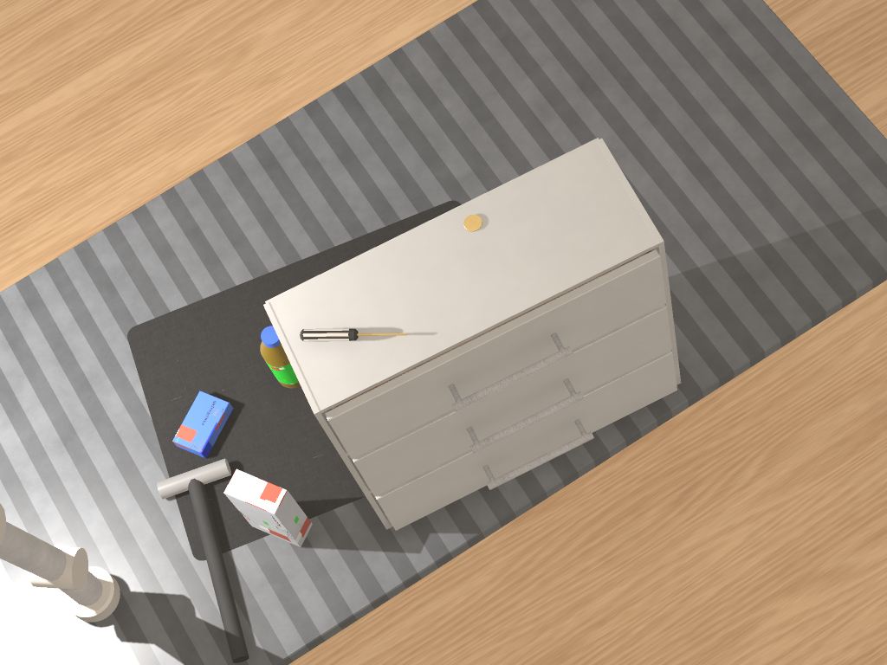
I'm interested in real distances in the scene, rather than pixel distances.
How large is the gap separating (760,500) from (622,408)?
76.6 centimetres

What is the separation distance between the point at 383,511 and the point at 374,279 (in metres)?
0.480

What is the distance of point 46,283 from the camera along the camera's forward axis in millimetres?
2913

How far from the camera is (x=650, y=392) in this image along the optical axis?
2.605 m

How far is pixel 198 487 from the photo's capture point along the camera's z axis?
2.692 metres

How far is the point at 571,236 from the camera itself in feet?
7.430

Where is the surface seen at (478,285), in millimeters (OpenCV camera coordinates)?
(44, -60, 2258)

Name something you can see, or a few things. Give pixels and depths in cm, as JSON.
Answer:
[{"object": "screwdriver", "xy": [336, 334], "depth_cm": 224.5}, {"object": "box", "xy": [203, 424], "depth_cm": 273.3}]

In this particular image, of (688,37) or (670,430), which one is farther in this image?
(670,430)

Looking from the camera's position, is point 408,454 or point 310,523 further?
point 310,523

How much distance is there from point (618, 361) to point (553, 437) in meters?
0.189

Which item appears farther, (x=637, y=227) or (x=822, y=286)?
(x=822, y=286)

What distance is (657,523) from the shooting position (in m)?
3.291

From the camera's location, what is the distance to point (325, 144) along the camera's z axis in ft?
9.626

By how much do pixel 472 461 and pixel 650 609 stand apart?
2.734ft

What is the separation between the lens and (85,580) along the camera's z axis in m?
2.548

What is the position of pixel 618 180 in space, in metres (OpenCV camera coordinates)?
(0.225, -0.195, 2.286)

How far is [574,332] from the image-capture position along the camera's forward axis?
232.4 centimetres
